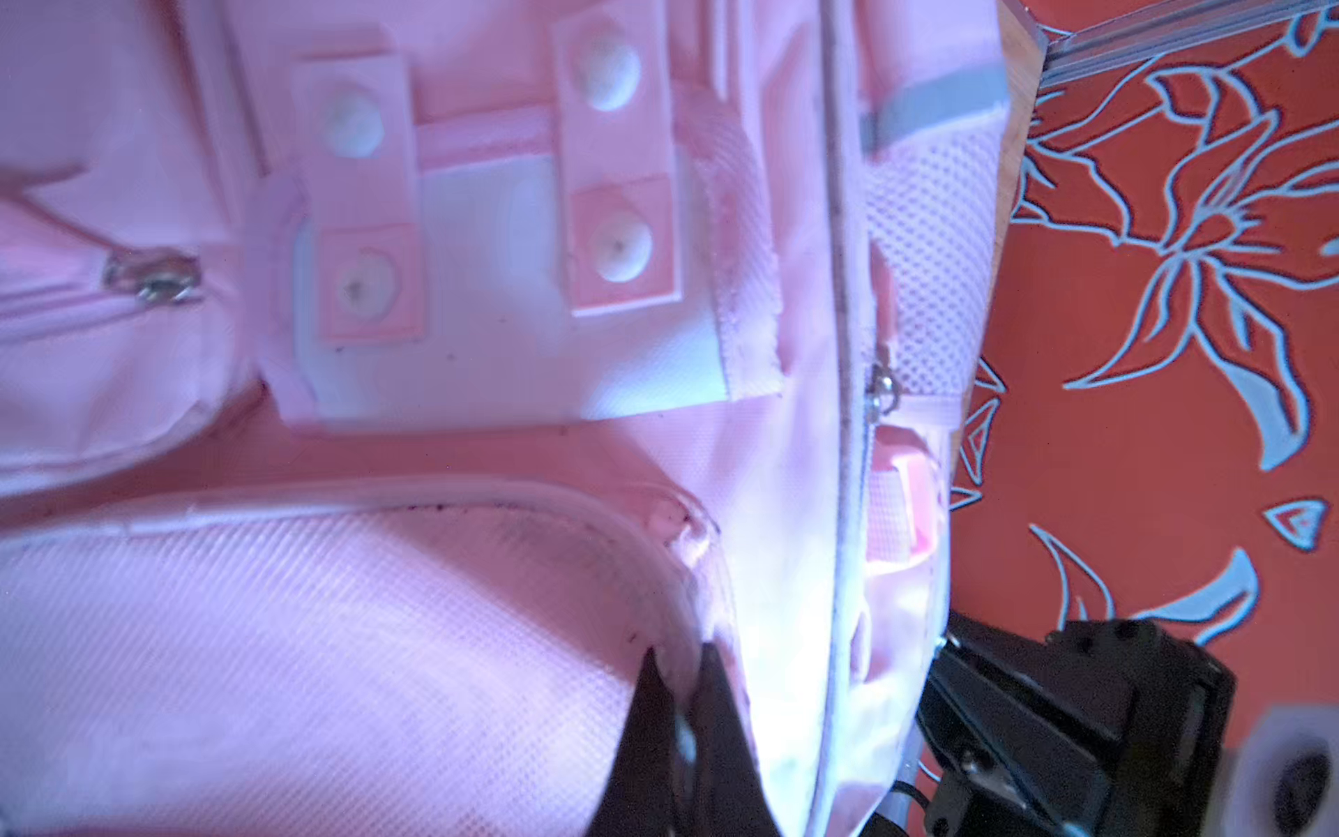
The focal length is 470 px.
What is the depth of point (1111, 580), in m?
0.516
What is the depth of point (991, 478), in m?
0.619
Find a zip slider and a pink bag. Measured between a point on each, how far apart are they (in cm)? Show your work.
Zip slider: at (155, 274), depth ≈ 8.9 cm
Pink bag: at (518, 228), depth ≈ 9.3 cm
Offset in the image plane ≈ 6.9 cm
Depth offset = 9.3 - 8.9 = 0.4 cm
Distance = √(offset in the image plane² + depth offset²) = √(6.9² + 0.4²) = 6.9 cm
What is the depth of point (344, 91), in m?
0.087
